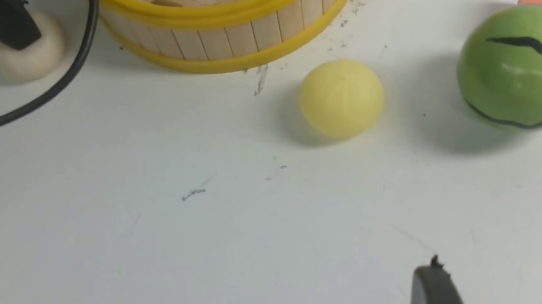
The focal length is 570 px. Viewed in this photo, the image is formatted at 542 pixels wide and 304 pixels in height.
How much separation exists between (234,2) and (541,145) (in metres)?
0.21

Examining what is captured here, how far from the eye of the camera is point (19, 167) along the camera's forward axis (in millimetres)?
410

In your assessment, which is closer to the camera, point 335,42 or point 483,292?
point 483,292

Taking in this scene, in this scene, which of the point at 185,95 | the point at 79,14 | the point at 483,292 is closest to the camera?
the point at 483,292

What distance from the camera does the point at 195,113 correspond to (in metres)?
0.41

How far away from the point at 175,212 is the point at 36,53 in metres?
0.16

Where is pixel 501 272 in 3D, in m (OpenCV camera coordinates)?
(0.135, 0.070, 0.335)

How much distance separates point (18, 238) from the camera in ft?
1.27

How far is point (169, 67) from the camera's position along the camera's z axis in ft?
1.40

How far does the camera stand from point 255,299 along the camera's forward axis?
348mm

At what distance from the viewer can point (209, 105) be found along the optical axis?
1.352 feet

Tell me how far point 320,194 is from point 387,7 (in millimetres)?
156

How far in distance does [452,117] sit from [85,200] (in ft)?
0.83

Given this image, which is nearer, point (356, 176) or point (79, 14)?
point (356, 176)

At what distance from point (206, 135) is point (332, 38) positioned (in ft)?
0.38

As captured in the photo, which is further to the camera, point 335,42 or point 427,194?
point 335,42

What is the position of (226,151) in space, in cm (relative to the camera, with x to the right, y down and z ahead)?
(-3.1, 0.0, 39.4)

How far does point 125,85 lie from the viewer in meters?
0.43

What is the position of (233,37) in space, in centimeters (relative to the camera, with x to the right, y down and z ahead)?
(-2.5, -7.6, 38.6)

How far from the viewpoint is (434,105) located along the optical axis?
1.275ft

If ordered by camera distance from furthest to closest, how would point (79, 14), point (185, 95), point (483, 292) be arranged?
point (79, 14), point (185, 95), point (483, 292)

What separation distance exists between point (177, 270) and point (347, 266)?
107mm

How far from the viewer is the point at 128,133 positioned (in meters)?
0.41
